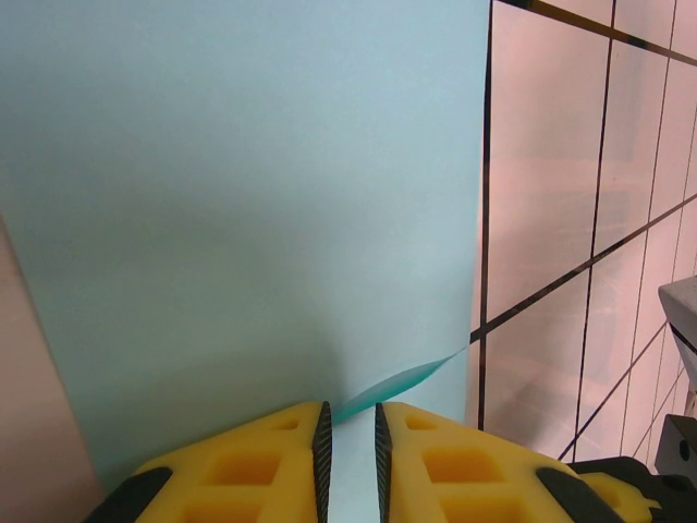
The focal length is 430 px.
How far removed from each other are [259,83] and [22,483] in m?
0.070

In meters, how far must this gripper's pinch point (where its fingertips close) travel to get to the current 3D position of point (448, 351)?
0.046

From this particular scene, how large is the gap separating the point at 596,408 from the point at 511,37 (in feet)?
0.728

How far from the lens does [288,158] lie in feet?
0.262

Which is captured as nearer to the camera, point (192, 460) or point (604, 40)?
point (192, 460)

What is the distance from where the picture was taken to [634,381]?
1.032ft

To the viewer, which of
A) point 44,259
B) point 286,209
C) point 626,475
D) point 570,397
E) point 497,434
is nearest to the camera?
point 44,259

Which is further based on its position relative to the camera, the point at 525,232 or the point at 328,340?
the point at 525,232

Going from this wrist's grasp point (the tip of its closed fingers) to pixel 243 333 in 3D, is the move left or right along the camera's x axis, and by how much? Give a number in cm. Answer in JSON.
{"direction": "left", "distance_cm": 2.0}

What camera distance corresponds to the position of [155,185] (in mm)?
64

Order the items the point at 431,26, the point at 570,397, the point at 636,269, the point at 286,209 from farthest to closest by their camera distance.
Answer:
the point at 636,269 > the point at 570,397 > the point at 431,26 > the point at 286,209

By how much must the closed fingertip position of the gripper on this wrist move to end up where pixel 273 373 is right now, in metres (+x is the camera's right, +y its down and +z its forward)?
(-0.016, -0.013, -0.008)

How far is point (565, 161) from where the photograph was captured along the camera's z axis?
0.548 ft

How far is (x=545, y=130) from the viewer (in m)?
0.151

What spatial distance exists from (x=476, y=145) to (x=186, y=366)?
0.096 meters

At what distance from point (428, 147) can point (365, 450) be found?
0.257 ft

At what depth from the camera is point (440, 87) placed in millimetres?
107

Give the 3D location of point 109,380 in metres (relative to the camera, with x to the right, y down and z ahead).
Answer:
(-0.036, 0.018, 0.064)

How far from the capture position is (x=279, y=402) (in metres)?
0.087

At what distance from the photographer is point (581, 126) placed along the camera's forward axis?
17.3cm

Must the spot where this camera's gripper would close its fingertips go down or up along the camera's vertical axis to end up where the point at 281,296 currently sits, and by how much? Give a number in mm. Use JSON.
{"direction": "up", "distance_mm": 28}

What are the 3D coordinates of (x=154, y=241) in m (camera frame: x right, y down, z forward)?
(-0.029, -0.003, 0.066)

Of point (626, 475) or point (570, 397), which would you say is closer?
point (626, 475)

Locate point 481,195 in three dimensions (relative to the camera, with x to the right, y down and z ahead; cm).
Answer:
(4.0, -2.0, 12.9)

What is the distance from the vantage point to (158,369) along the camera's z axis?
0.069 meters

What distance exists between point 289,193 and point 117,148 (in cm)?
3.0
